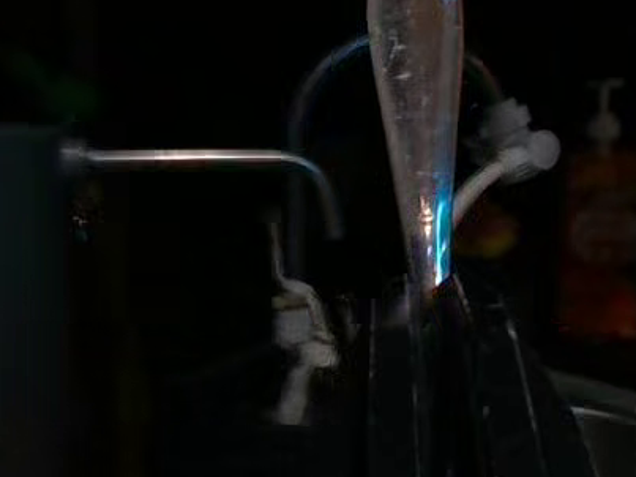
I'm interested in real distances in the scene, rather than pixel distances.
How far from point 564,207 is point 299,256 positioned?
14.78 inches

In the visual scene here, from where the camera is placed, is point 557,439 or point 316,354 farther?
point 316,354

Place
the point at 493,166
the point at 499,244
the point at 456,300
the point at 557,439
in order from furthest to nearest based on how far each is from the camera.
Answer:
the point at 499,244 > the point at 493,166 > the point at 456,300 > the point at 557,439

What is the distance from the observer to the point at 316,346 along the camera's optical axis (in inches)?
18.10

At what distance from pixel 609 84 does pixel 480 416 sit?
714mm

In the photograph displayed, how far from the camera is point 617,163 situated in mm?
670

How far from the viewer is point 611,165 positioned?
67.2 cm

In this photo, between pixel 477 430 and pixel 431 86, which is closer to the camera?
pixel 477 430

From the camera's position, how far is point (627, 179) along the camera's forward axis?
672 millimetres

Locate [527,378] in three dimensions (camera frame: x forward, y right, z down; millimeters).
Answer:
(77, 25, 17)

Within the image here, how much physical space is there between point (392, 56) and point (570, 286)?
663mm

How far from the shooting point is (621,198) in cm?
67.3

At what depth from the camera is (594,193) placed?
68.2 cm

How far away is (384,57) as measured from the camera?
0.374ft

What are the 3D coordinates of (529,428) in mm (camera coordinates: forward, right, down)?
(71, 23, 21)

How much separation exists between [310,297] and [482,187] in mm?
145

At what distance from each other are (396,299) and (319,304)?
0.381 meters

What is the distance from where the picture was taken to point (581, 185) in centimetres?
68.9

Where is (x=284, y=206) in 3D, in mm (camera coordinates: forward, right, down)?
(478, -23, -24)

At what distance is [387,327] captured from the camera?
0.087 m

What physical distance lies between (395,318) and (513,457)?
0.027 m

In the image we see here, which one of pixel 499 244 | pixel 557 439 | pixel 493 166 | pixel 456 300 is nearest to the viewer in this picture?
pixel 557 439

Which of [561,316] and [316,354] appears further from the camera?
[561,316]
